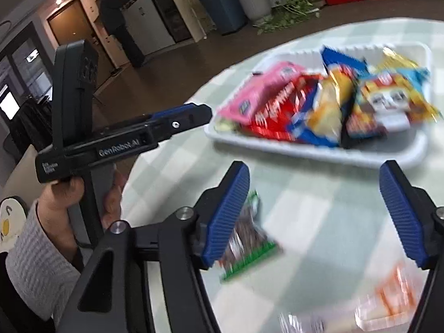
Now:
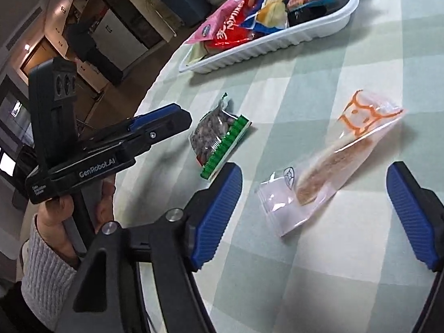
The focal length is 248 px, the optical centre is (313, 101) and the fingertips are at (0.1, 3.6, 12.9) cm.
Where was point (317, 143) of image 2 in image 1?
[348, 293]
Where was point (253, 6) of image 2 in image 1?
[303, 94]
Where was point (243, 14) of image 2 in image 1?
[291, 106]
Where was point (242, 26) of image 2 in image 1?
[288, 125]
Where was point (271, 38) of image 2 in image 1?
[318, 154]
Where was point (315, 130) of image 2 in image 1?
[348, 279]
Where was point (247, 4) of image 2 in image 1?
[296, 89]
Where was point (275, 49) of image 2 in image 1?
[319, 160]
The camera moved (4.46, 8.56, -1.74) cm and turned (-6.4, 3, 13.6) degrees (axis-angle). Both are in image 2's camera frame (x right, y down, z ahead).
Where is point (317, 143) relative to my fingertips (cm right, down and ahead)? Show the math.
Match in image 1: (348, 293)
Lens distortion: too large to triangulate
Estimated depth ≈ 17.2 cm
Right of the camera = (x − centre x) × depth ÷ focal length = (317 − 313) × 17.2 ÷ 248 = 0.3 cm
Down from the camera = (y − centre y) × depth ÷ focal length = (143 − 101) × 17.2 ÷ 248 = 2.9 cm
From the fingertips = (right, down, depth) − fingertips = (0.3, 2.9, 17.2) − (0.1, 3.6, 12.9) = (0.2, -0.7, 4.3) cm
Between the fingers? no
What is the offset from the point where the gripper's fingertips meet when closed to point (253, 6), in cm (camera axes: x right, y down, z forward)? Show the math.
Match in image 1: (303, 94)
Lens distortion: too large to triangulate
Estimated depth ≈ 29.4 cm
Right of the camera ≈ -7.7 cm
Down from the camera ≈ -12.2 cm
From the fingertips = (right, down, depth) − fingertips = (-7.7, -12.2, 29.4) − (0.1, 3.6, 12.9) = (-7.8, -15.8, 16.5) cm
Between the fingers? no
